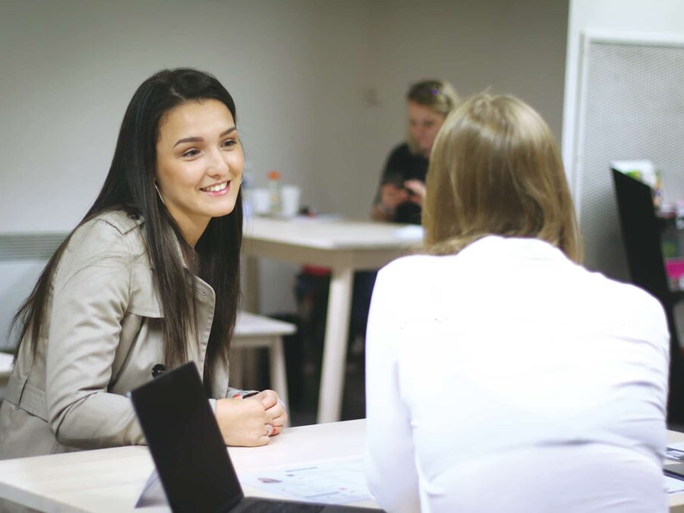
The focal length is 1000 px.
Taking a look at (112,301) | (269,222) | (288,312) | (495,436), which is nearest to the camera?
(495,436)

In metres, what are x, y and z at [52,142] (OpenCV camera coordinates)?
(-1.45, -0.57, 4.99)

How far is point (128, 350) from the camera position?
170cm

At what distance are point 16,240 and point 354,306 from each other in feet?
5.61

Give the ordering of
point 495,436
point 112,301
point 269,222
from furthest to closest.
point 269,222 → point 112,301 → point 495,436

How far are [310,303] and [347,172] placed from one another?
1.01m

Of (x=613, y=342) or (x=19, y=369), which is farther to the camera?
(x=19, y=369)

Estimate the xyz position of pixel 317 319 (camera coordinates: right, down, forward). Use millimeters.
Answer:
(-134, 353, 5562)

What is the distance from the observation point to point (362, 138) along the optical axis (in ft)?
21.2

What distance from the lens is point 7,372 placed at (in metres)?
2.81

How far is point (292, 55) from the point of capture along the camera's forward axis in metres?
6.00

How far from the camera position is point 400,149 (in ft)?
16.2

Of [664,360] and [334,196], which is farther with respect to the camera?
[334,196]

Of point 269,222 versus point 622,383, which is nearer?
point 622,383

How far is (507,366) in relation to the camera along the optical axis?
1.19 metres

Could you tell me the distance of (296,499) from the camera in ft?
4.59

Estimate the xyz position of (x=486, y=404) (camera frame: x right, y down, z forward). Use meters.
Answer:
(0.17, 0.18, 1.19)

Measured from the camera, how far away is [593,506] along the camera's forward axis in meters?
1.20

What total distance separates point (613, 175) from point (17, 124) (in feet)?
9.41

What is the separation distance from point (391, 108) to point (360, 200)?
0.62 meters

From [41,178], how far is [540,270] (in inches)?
162

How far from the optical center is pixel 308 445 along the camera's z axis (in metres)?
1.70

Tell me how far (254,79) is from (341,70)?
720 millimetres
